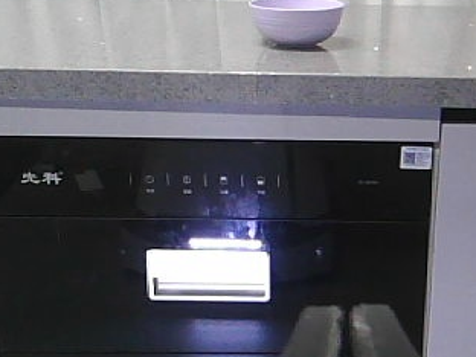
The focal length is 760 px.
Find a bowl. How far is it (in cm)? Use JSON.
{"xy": [286, 20], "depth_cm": 100.0}
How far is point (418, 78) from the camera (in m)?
0.902
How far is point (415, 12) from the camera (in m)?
1.390
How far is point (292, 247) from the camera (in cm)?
100.2
